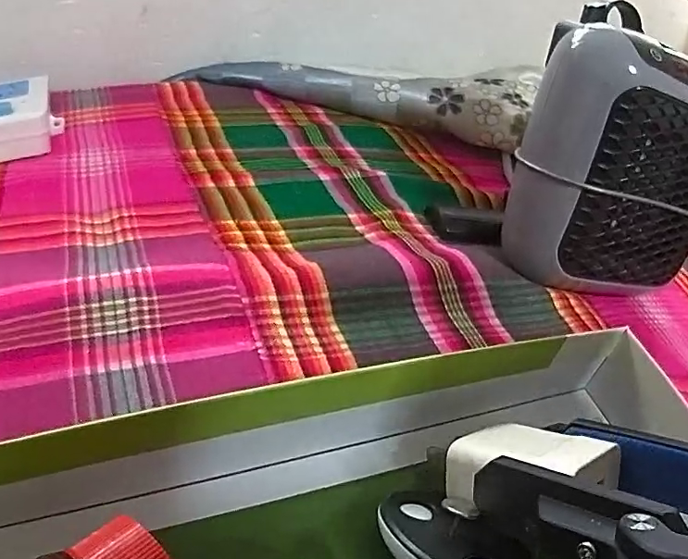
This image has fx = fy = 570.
Between the point at <223, 232> and the point at <190, 172>, the one closer to the camera is the point at <223, 232>.
A straight line from the grey heater @ <619, 175> to the point at <48, 366> would be 0.23 metres long.
In this photo, of the grey heater @ <619, 175> and the point at <443, 104>, the more distant one is the point at <443, 104>.
The point at <110, 141> is at a depth of 0.30 metres.
